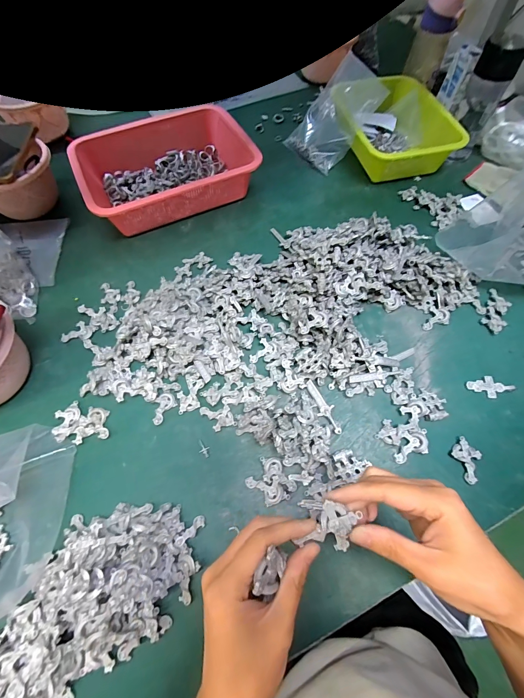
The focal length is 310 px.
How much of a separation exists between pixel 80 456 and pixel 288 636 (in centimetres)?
30.7

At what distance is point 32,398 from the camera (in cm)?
43.2

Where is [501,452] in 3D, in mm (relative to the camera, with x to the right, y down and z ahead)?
(290, 125, 380)

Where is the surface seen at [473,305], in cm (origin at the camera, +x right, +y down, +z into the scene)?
(32.7, -6.7, 48.3)

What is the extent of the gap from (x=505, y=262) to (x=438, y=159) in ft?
0.841

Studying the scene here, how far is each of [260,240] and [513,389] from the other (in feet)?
1.447

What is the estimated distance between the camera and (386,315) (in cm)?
48.2

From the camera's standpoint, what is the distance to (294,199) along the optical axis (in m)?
0.608

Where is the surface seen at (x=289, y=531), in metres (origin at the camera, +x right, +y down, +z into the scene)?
(0.019, 0.124, 0.214)

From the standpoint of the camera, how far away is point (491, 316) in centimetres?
47.2

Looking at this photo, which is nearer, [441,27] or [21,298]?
[21,298]

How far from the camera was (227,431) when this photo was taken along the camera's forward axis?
0.401 metres

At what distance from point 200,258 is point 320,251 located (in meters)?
0.204

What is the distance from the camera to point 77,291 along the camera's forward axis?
51.3 centimetres

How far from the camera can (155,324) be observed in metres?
0.428

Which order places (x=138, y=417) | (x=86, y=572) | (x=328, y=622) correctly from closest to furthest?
(x=86, y=572) < (x=328, y=622) < (x=138, y=417)

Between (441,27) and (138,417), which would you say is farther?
(441,27)

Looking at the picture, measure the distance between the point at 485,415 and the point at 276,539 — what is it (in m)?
0.340

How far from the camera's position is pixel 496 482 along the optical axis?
365 mm

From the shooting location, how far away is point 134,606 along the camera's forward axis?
303mm

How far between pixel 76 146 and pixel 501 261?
0.759 m

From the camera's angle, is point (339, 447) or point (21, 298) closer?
point (339, 447)

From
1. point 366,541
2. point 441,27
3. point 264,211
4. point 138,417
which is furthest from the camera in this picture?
point 441,27
